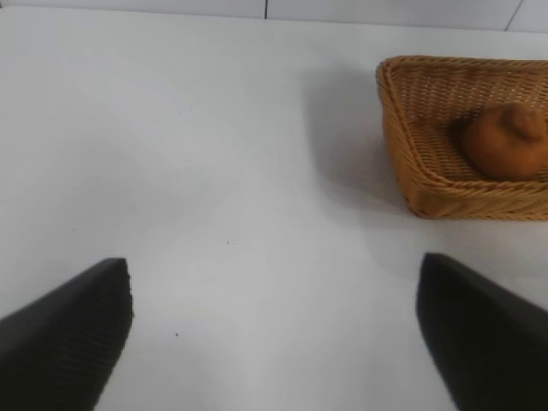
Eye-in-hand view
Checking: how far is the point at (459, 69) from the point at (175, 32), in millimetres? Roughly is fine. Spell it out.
three hundred eighty-eight millimetres
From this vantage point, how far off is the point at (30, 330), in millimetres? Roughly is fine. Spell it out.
eighty-one millimetres
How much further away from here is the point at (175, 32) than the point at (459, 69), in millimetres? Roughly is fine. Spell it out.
one hundred forty-five millimetres
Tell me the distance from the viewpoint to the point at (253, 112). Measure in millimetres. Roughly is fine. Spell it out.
five hundred forty-two millimetres
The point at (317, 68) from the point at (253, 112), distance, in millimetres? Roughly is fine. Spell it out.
one hundred thirty-two millimetres
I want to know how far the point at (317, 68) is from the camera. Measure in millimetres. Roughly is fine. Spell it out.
six hundred eleven millimetres
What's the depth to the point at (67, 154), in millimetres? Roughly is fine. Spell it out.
four hundred seventy-five millimetres
